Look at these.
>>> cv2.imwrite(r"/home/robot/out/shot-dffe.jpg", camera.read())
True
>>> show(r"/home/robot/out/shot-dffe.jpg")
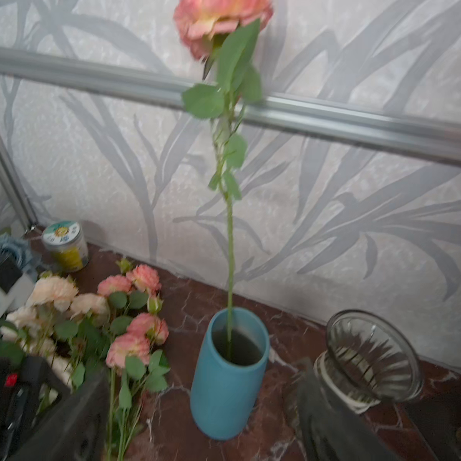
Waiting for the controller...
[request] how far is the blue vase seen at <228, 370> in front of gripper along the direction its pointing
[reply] 11.9 cm
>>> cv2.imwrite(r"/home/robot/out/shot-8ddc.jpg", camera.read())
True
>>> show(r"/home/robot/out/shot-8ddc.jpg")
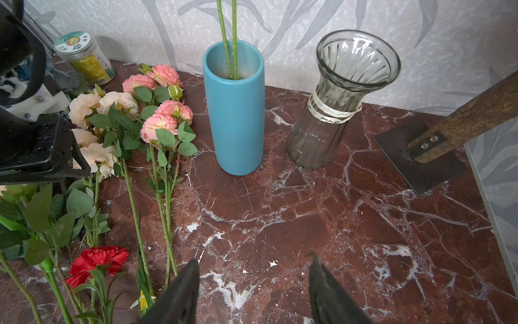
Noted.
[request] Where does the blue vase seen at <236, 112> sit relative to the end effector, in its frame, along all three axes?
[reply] left: 2.3 cm, up: 3.9 cm and forward: 16.7 cm
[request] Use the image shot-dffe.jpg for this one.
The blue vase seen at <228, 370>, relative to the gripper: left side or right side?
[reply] right
